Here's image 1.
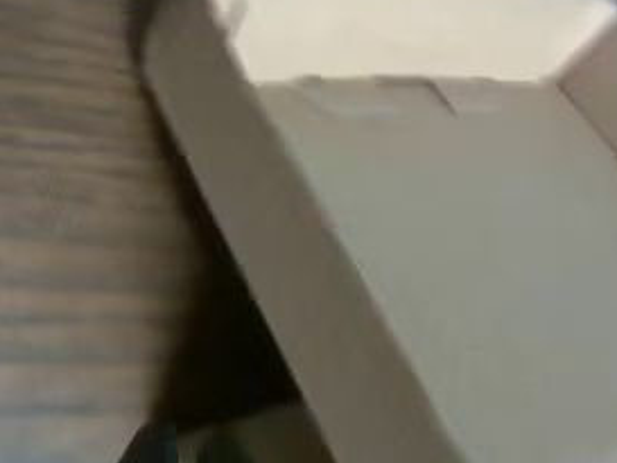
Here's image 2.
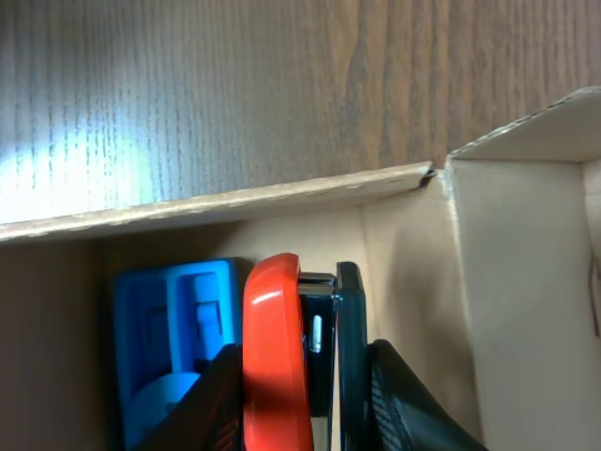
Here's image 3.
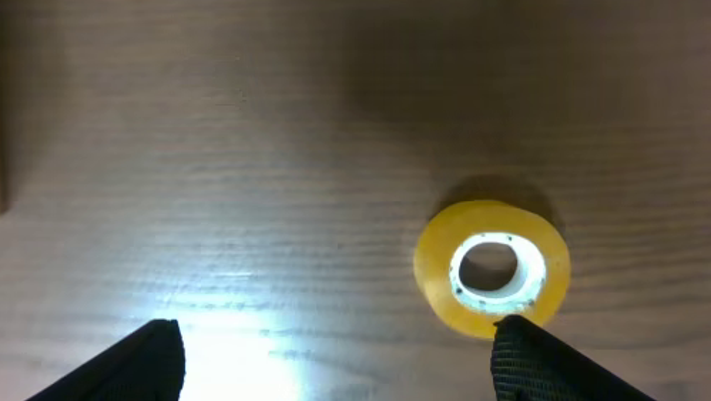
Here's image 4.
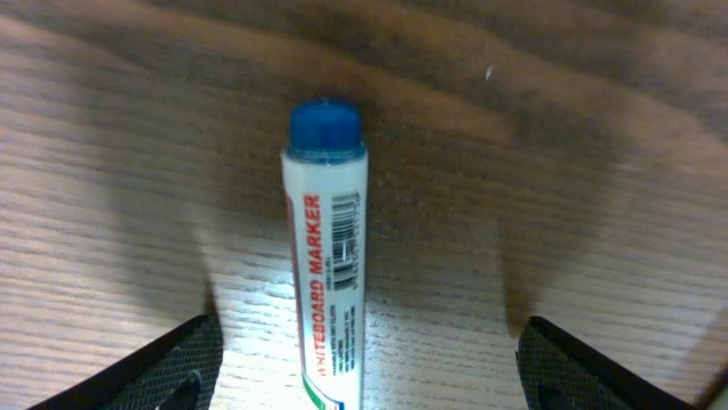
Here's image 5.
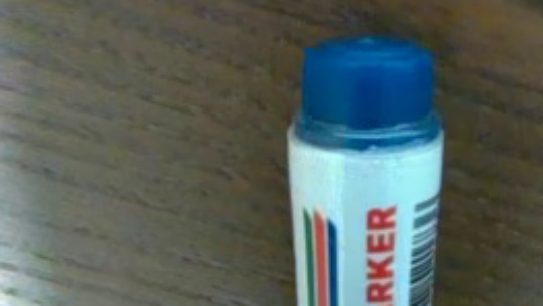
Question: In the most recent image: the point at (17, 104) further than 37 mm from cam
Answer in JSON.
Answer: {"result": true}

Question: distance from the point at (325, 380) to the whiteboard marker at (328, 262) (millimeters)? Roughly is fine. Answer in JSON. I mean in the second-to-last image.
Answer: {"result_mm": 32}

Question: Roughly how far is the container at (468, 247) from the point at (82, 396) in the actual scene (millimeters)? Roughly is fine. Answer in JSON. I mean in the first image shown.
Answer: {"result_mm": 117}

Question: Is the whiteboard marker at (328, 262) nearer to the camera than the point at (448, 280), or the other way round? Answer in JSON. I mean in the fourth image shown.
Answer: {"result": "whiteboard marker at (328, 262)"}

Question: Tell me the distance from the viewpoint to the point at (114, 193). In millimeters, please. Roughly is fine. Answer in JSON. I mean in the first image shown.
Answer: {"result_mm": 205}

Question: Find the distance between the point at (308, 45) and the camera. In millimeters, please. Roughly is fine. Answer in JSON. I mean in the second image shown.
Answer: {"result_mm": 208}

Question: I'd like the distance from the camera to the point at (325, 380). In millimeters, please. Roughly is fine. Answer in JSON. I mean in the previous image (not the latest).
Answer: {"result_mm": 85}

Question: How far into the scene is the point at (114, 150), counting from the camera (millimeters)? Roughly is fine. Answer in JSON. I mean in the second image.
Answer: {"result_mm": 203}

